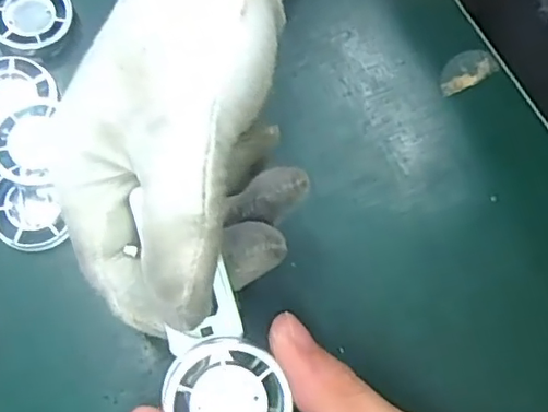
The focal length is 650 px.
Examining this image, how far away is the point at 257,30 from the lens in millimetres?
198

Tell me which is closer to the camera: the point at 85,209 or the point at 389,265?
the point at 85,209

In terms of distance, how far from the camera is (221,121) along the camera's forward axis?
186 mm

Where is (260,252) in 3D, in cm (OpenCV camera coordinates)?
(-0.4, 1.5, 20.7)

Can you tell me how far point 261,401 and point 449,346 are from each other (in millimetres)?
114

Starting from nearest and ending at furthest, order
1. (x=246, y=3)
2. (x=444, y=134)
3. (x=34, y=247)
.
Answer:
1. (x=246, y=3)
2. (x=34, y=247)
3. (x=444, y=134)

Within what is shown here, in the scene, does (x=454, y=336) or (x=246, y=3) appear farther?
(x=454, y=336)

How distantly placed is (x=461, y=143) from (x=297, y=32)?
0.092 metres

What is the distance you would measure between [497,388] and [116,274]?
6.67 inches

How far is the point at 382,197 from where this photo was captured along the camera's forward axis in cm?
29.1

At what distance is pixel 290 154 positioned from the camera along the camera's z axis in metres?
0.295

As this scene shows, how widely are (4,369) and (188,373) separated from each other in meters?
0.113

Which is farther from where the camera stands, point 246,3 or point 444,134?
point 444,134

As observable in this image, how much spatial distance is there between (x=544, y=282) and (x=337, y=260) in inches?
3.53

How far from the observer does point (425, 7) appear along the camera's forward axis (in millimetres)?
323

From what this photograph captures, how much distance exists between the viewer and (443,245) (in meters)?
0.292

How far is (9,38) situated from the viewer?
0.941 ft

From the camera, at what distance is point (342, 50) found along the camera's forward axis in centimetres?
31.0

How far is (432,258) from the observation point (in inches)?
11.44

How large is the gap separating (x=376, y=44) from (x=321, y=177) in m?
0.073

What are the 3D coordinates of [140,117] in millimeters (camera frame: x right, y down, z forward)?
(-40, -26, 190)

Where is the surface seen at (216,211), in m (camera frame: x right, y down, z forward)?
(-0.017, 0.002, 0.188)

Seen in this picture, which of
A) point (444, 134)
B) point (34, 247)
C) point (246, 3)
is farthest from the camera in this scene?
point (444, 134)
